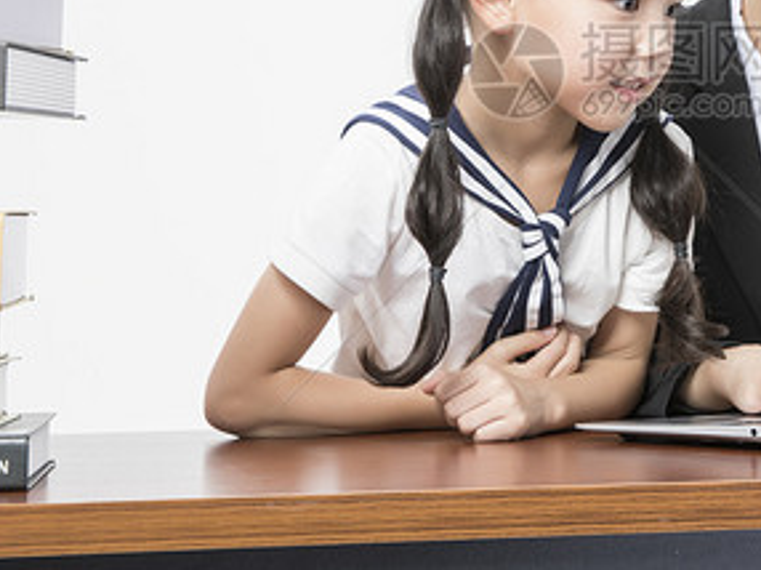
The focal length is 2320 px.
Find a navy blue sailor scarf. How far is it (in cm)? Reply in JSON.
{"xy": [514, 206], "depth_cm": 166.5}
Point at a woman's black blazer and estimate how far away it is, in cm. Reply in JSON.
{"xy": [746, 195], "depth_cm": 186.3}
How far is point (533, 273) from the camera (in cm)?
166.5
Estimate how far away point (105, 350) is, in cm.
248.9
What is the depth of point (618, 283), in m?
1.702
